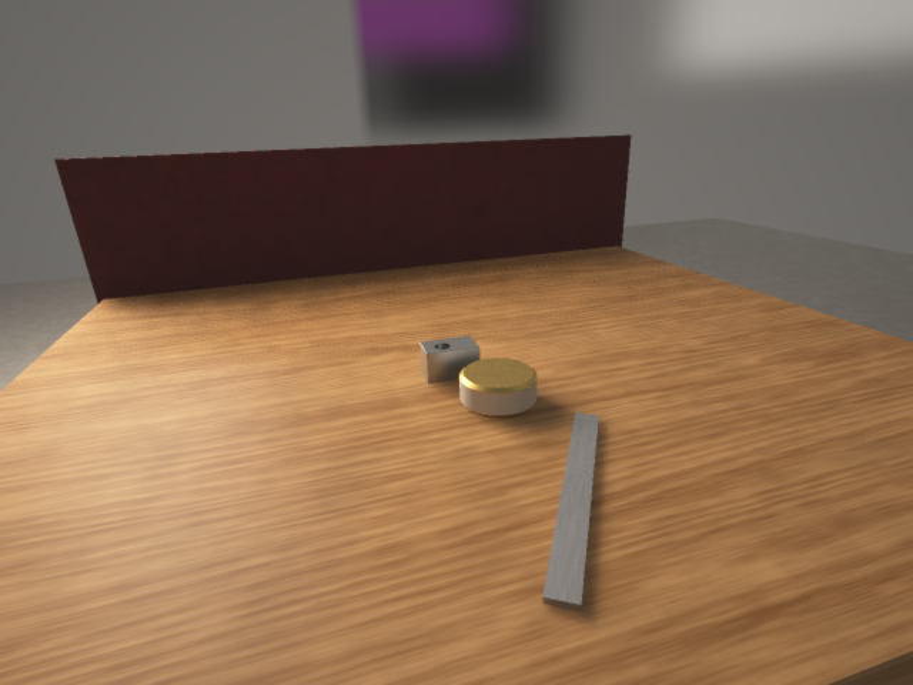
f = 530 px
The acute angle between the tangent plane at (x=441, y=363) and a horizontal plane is 90 deg.
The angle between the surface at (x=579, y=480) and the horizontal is 0 deg.
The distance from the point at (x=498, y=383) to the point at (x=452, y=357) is 9.5 centimeters.
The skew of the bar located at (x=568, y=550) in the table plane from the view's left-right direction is 73 deg.
